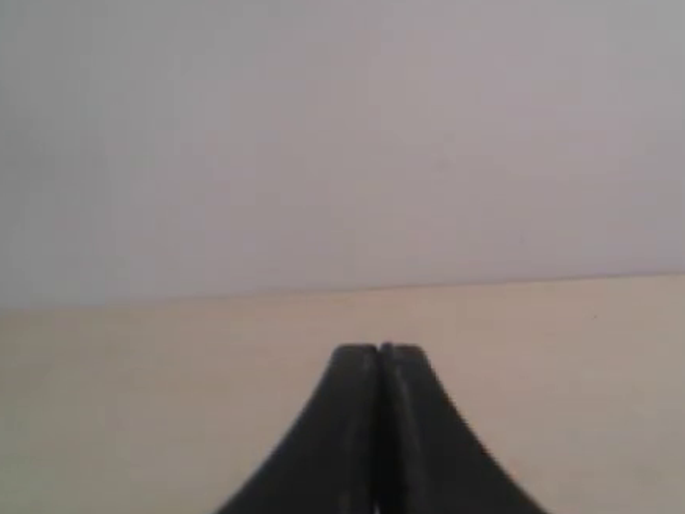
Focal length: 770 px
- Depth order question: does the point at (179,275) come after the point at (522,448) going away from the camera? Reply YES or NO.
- YES.
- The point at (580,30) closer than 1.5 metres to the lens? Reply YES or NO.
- YES.
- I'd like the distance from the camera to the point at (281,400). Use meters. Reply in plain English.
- Looks like 0.57 metres.
